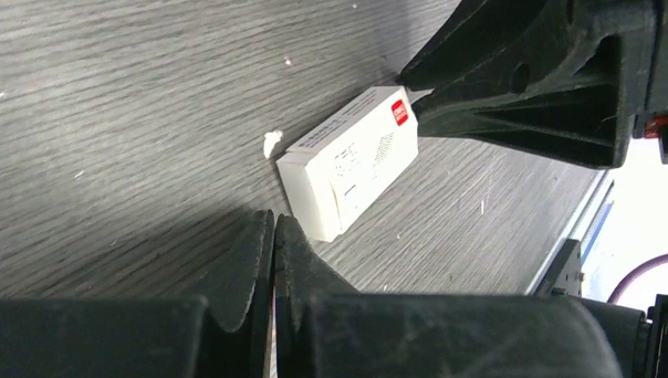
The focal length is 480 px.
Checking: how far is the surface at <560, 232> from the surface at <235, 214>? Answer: They're about 392 millimeters apart.
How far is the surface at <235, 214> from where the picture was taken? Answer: About 146 millimeters from the camera.
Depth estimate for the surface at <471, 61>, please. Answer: I'd estimate 181 millimeters.
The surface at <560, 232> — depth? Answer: Maybe 458 millimeters.
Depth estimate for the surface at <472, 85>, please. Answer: Roughly 157 millimeters from the viewpoint.
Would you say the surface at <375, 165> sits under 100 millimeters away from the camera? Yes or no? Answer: No
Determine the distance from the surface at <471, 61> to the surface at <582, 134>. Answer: I get 46 millimeters.
